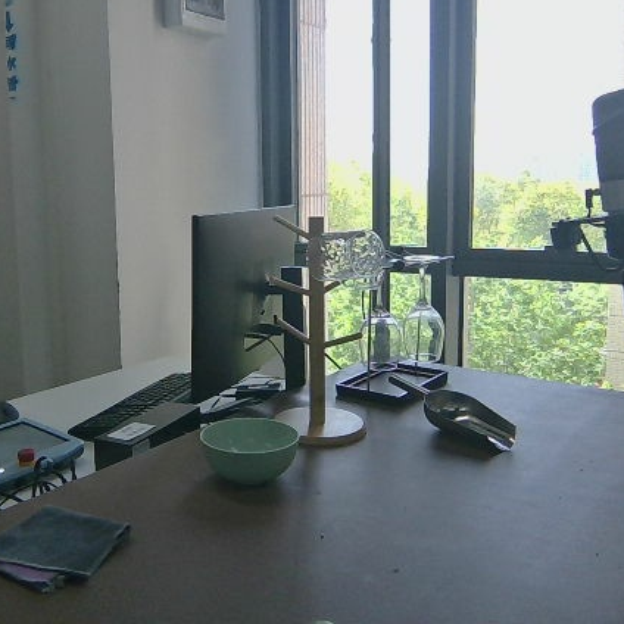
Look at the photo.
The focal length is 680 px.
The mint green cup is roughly 11.9 centimeters across.
